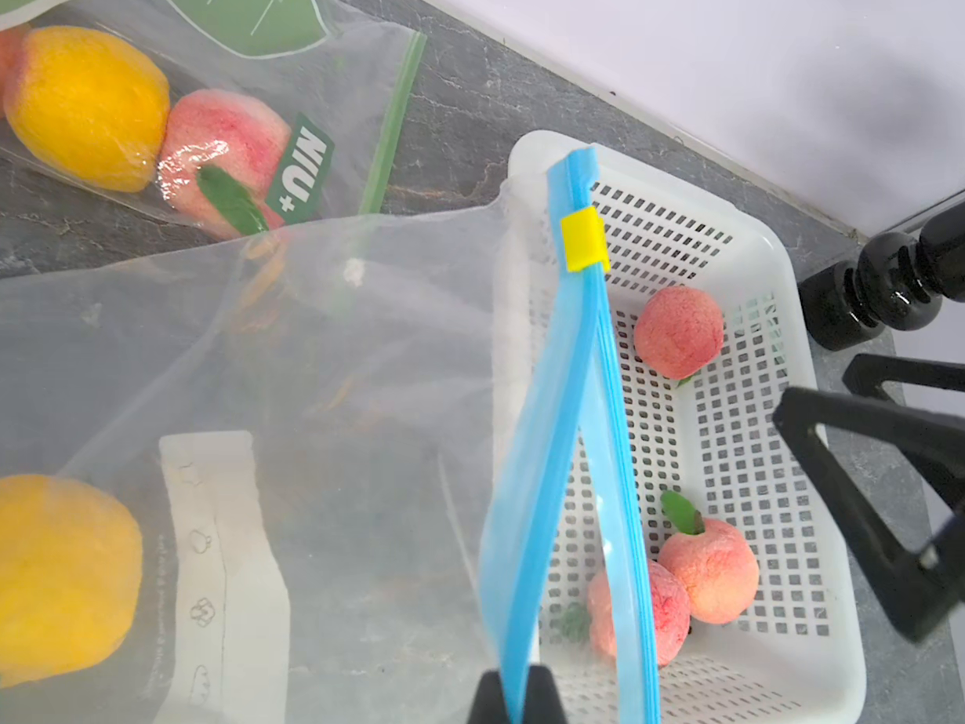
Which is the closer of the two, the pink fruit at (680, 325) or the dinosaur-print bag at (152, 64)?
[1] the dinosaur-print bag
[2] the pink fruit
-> 1
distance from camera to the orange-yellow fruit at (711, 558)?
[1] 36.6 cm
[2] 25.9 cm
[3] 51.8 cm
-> 1
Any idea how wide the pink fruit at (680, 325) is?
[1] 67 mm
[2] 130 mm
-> 1
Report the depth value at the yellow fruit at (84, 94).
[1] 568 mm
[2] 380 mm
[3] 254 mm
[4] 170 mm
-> 3
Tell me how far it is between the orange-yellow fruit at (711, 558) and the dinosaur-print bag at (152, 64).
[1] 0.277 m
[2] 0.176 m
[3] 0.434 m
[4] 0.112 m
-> 3
